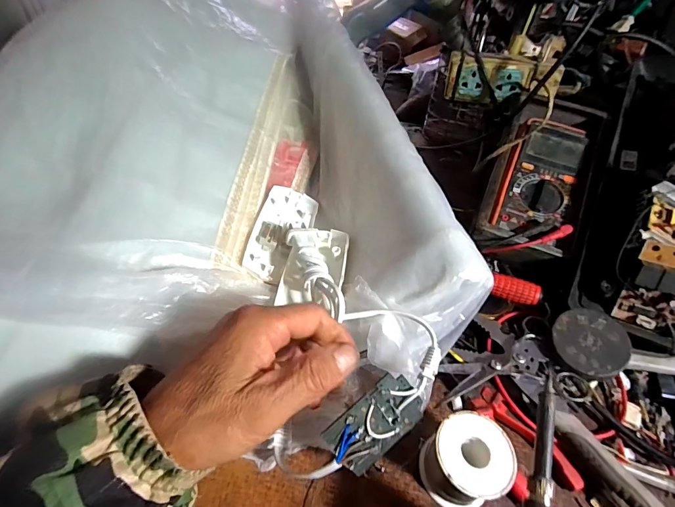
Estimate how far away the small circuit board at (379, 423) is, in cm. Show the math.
Edges: (344, 467), (424, 393)
True size: about 6.9 cm
Size in pixels = sqrt((424 - 344)^2 + (467 - 393)^2) = 109 px
Focal length: about 380 px
Depth = focal length * true size / size in pixels = 380 * 6.9 / 109 = 24.1 cm
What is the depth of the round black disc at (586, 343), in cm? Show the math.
Edges: (552, 343), (631, 343)
True size: about 6.4 cm
Size in pixels = 631 - 552 = 79 px
Depth = focal length * true size / size in pixels = 380 * 6.4 / 79 = 30.8 cm
